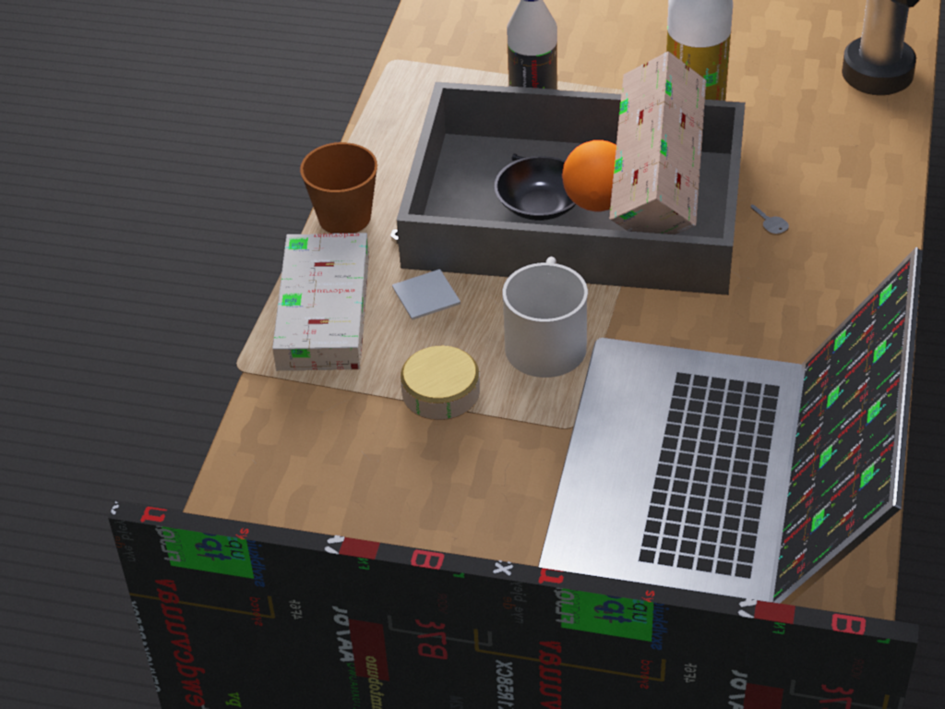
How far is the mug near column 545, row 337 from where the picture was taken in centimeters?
196 cm
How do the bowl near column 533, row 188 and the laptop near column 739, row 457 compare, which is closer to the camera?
the laptop
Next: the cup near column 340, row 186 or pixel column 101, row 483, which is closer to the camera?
the cup near column 340, row 186
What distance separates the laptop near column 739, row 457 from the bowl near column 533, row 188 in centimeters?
49 cm
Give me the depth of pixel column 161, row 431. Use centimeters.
278 cm
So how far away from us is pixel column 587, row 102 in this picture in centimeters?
223 cm
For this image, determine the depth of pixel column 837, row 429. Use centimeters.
180 cm
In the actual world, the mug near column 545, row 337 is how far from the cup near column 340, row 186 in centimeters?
39 cm
